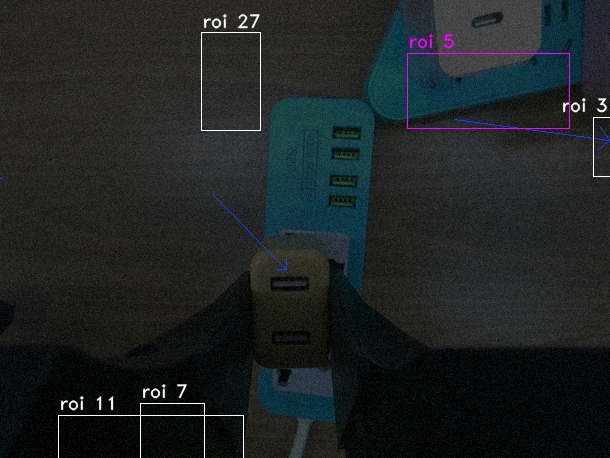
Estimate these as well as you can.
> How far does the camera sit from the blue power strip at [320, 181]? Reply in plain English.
The camera sees the blue power strip at [320, 181] at a depth of 17.6cm.
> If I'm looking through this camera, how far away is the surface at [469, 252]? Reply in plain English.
The camera is separated from the surface at [469, 252] by 20.0cm.
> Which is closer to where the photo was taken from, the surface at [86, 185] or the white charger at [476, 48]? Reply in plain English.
Comparing the surface at [86, 185] with the white charger at [476, 48], the nearer to the camera is the white charger at [476, 48].
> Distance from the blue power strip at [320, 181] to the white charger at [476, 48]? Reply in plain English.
Between the white charger at [476, 48] and the blue power strip at [320, 181], the distance is 8.5cm.
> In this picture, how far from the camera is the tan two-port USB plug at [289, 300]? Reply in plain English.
The camera sees the tan two-port USB plug at [289, 300] at a depth of 11.3cm.
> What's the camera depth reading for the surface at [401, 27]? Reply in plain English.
Measured from the camera, the surface at [401, 27] is 15.8cm away.
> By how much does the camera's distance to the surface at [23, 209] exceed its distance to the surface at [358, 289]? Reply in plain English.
Taking the surface at [358, 289] as the reference, the surface at [23, 209] is farther away by 5.3cm.
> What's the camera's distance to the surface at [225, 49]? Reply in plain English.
The camera is separated from the surface at [225, 49] by 20.4cm.
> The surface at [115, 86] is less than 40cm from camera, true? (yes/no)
yes
